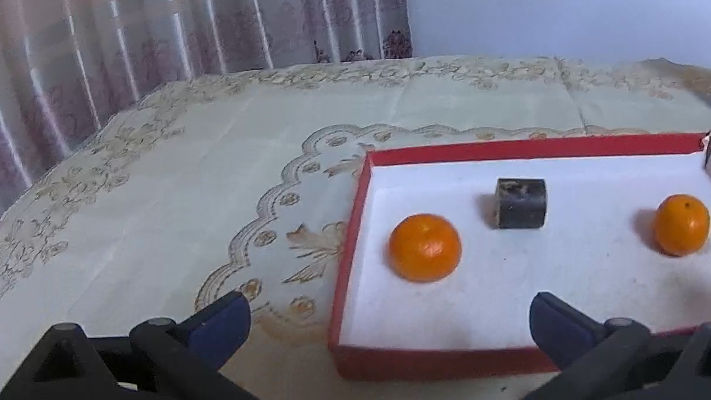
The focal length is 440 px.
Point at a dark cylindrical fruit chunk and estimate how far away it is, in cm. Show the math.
Location: (518, 198)
Endpoints: (520, 178), (520, 228)
Size in pixels = 228 - 178 = 50 px
Actual size ≈ 3.3 cm
Depth = focal length × actual size / size in pixels = 440 × 3.3 / 50 = 29.0 cm
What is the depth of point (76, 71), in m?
0.626
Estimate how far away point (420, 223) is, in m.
0.263
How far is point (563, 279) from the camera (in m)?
0.255
